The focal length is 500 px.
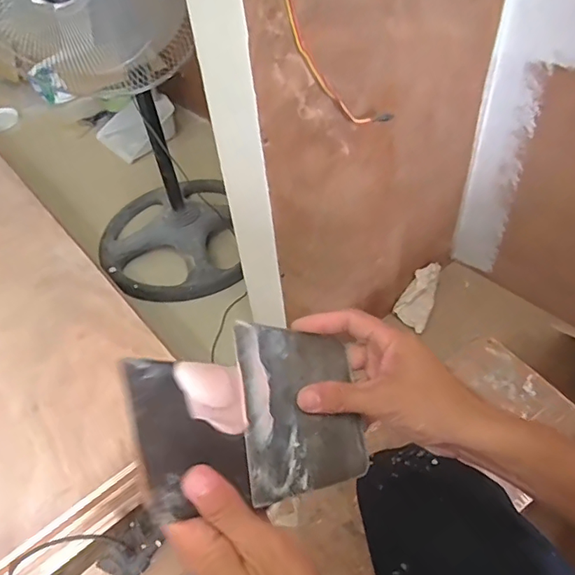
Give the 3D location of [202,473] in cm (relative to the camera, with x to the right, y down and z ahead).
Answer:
(-4.9, 10.8, 28.8)

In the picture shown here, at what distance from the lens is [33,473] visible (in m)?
0.816

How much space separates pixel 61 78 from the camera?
2.010 m

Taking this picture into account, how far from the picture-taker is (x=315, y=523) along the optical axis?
670 millimetres

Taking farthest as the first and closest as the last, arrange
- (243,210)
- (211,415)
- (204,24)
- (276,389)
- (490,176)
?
1. (490,176)
2. (243,210)
3. (204,24)
4. (276,389)
5. (211,415)

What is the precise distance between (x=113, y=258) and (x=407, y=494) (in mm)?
1084

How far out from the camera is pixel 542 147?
0.970 m

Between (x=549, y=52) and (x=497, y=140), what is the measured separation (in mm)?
177

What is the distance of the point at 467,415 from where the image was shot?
0.338m

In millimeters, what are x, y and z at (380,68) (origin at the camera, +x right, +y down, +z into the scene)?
(134, -315, 715)

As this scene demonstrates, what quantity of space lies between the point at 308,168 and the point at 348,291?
328 millimetres

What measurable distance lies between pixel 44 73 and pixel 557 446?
2320 mm

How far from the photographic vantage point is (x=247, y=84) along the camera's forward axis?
1.882ft

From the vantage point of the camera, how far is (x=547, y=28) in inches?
34.35

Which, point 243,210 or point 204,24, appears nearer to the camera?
point 204,24

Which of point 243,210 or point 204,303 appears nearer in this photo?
point 243,210

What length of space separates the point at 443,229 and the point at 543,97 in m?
0.349

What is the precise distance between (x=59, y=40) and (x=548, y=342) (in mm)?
2137

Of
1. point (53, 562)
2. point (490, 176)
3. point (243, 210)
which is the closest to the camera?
point (243, 210)

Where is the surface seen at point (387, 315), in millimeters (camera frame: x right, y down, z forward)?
(236, 65, 1167)

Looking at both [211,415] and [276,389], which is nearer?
[211,415]

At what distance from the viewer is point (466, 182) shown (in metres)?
1.100

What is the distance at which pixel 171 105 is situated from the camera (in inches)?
69.49
